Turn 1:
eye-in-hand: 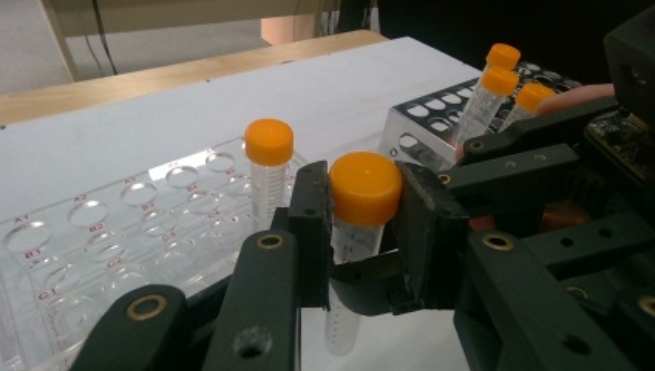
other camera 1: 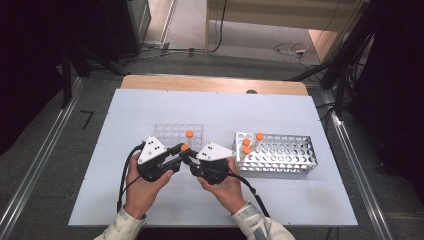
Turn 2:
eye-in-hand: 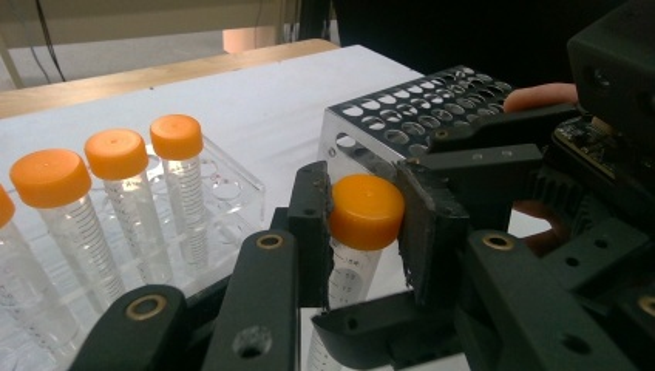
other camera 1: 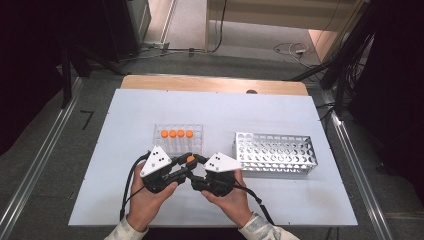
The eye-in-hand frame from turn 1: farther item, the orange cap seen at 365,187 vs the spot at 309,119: the spot at 309,119
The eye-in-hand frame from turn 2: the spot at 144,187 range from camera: 14.2 cm
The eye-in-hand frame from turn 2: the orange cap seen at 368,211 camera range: 9.8 cm
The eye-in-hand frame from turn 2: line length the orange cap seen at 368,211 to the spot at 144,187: 10.0 cm
